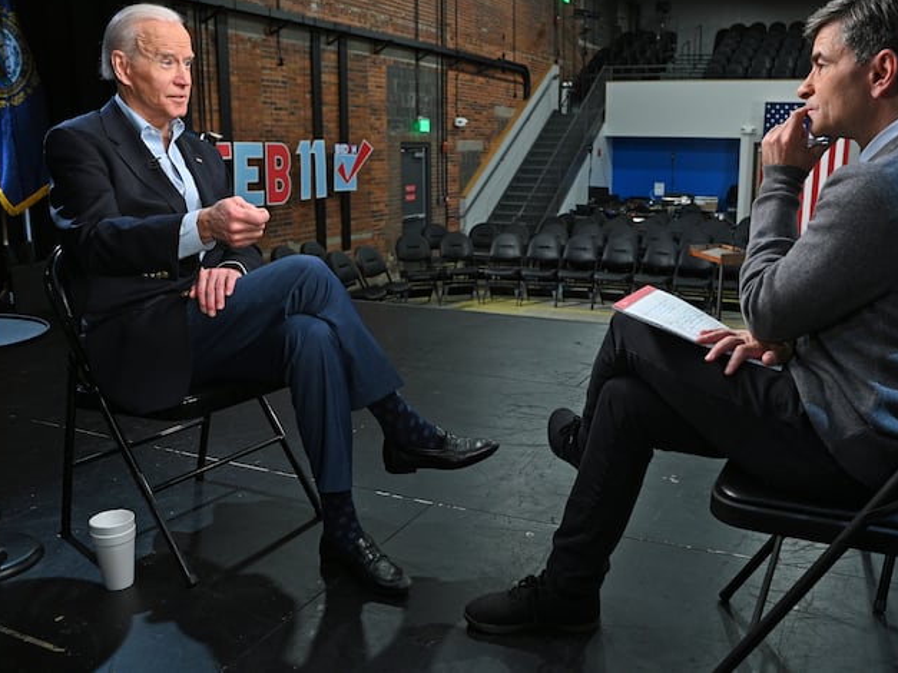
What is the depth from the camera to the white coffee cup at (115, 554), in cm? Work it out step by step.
Opposite edges: (109, 509), (122, 590)
True size across the line of sight ≈ 20.0 cm
Size in the image = √((122 − 109)² + (590 − 509)²) = 82 px
Focal length ≈ 800 px
Distance from the camera = focal length × true size ÷ size in the image = 800 × 20.0 ÷ 82 = 195.1 cm
